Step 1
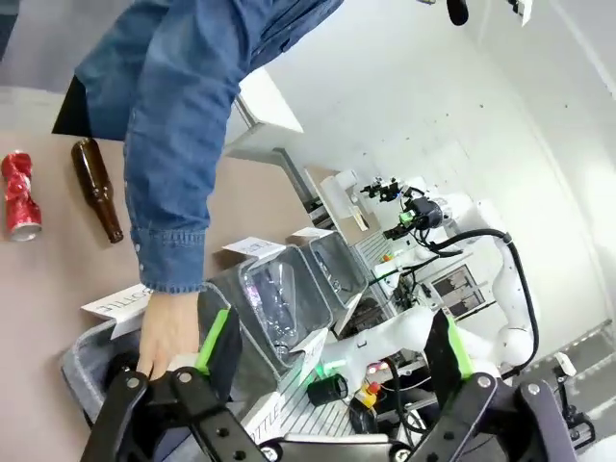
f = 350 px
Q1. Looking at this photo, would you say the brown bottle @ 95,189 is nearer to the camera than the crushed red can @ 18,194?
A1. no

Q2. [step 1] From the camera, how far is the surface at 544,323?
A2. ~2977 millimetres

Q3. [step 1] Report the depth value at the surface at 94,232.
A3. ~505 millimetres

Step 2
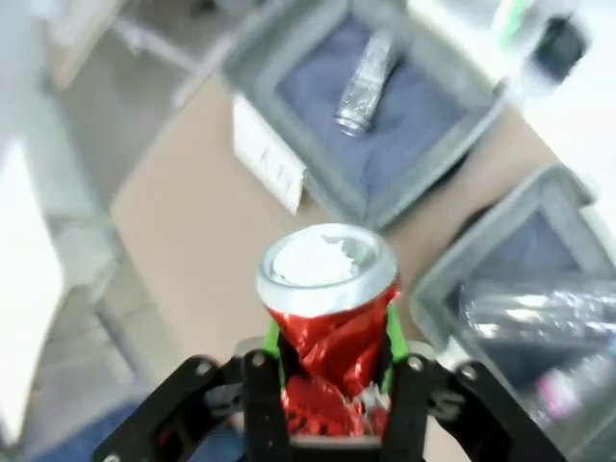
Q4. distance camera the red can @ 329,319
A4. ~108 millimetres

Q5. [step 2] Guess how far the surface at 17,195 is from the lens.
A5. ~801 millimetres

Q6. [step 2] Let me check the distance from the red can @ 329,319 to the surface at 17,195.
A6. ~1146 millimetres

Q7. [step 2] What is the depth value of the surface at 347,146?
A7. ~433 millimetres

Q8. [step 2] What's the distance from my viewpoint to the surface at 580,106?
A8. ~433 millimetres

